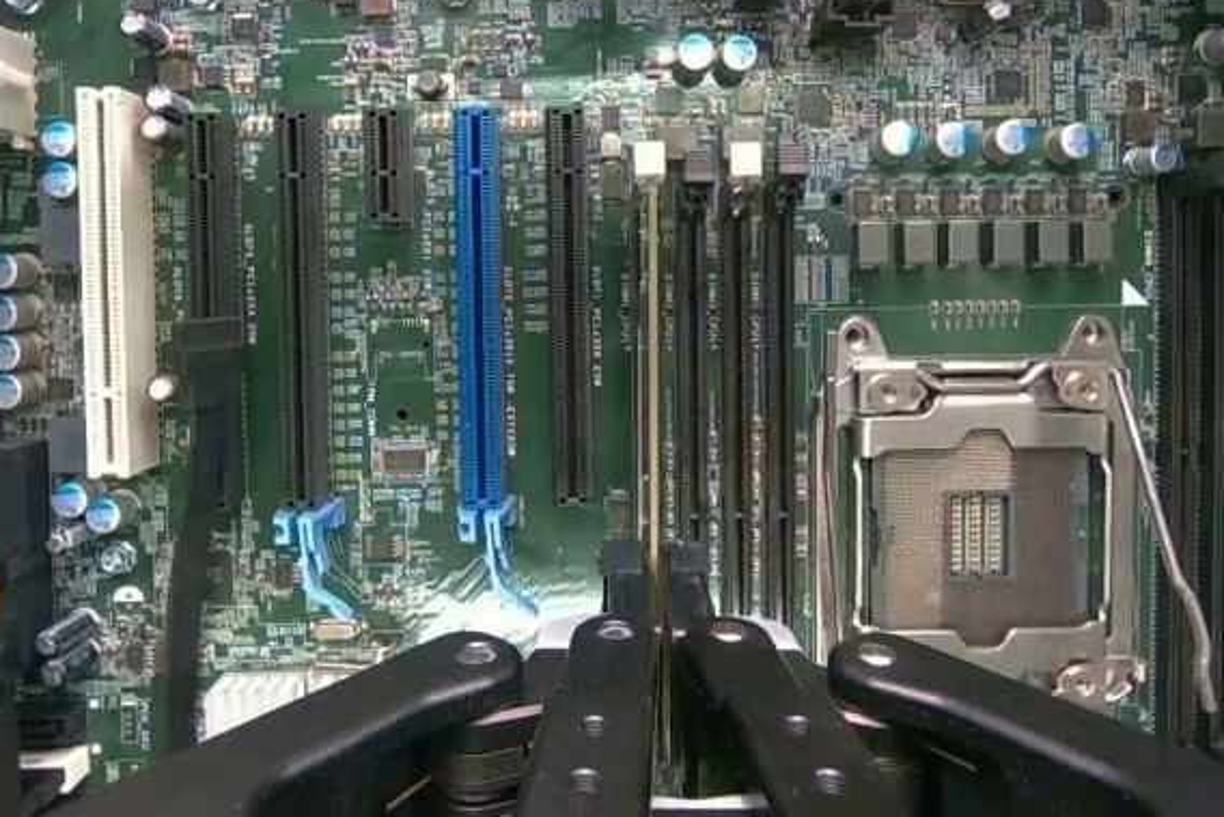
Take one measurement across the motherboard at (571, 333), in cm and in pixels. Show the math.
Actual span: about 26.8 cm
Edge pixels: (7, 363), (1156, 303)
Span in pixels = sqrt((1156 - 7)^2 + (363 - 303)^2) = 1151 px
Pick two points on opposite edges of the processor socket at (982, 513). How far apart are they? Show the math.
Actual span: about 7.6 cm
Edge pixels: (815, 513), (1134, 513)
Span in pixels = 1134 - 815 = 319 px
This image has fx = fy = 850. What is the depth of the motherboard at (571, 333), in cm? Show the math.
Distance from the camera = focal length * actual span / span in pixels = 850 * 26.8 / 1151 = 19.8 cm
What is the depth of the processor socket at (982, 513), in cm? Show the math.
Distance from the camera = focal length * actual span / span in pixels = 850 * 7.6 / 319 = 20.3 cm
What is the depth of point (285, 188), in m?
0.190
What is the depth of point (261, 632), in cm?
20.1
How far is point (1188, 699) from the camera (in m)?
0.199
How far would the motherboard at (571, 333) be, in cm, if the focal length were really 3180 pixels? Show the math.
Distance from the camera = focal length * actual span / span in pixels = 3180 * 26.8 / 1151 = 74.0 cm
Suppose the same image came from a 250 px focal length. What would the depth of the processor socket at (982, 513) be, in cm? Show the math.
Distance from the camera = focal length * actual span / span in pixels = 250 * 7.6 / 319 = 6.0 cm
